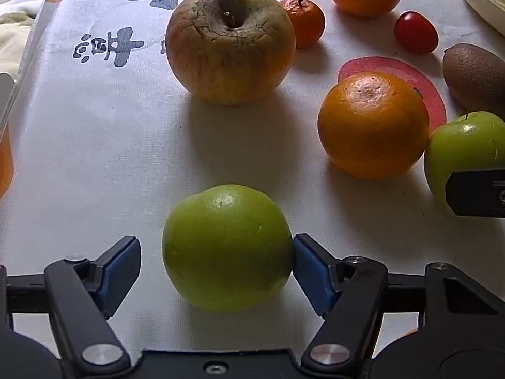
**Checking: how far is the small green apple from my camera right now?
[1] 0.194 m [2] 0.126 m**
[2] 0.126 m

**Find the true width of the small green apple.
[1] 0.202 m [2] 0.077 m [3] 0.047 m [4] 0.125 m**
[3] 0.047 m

